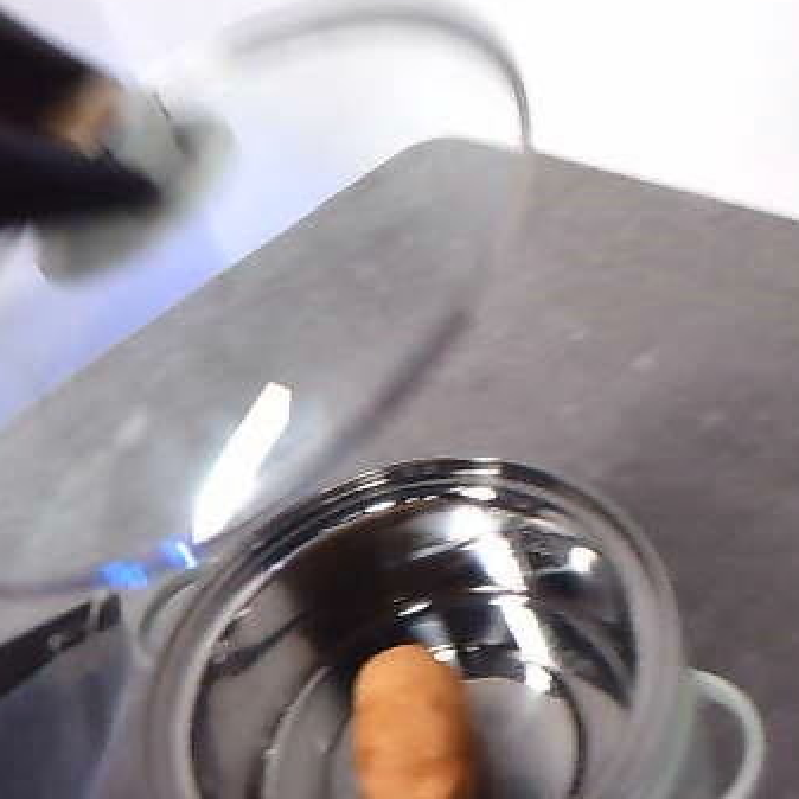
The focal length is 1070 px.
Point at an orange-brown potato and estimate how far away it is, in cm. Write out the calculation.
Location: (411, 726)
Endpoints: (354, 752), (474, 737)
Span in the image = sqrt((474 - 354)^2 + (752 - 737)^2) = 121 px
Physical span: about 5.3 cm
Distance = focal length * physical span / span in the image = 1070 * 5.3 / 121 = 46.9 cm
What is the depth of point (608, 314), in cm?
82.2
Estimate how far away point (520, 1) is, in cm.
92.8
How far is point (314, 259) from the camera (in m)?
0.918
